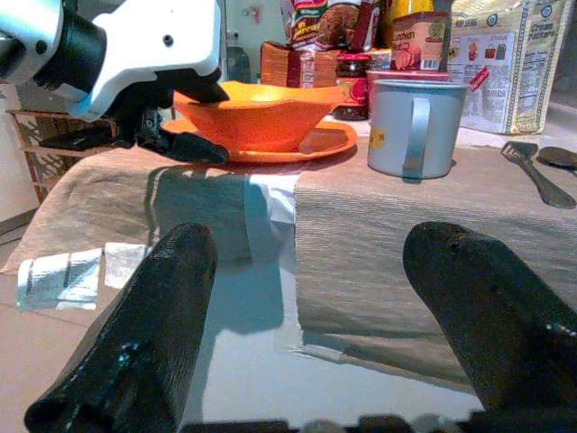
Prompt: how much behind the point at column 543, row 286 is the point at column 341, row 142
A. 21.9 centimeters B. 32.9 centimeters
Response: B

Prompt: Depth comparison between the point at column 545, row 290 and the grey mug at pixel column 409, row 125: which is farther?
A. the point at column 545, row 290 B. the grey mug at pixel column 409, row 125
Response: B

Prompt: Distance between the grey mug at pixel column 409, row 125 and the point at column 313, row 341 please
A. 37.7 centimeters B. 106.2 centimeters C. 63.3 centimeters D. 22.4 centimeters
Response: D

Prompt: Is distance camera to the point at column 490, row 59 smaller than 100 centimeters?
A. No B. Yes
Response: B

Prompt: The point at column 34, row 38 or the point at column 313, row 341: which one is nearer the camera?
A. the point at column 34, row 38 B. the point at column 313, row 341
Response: A

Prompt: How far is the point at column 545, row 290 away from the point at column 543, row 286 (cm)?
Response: 0.1 centimeters.

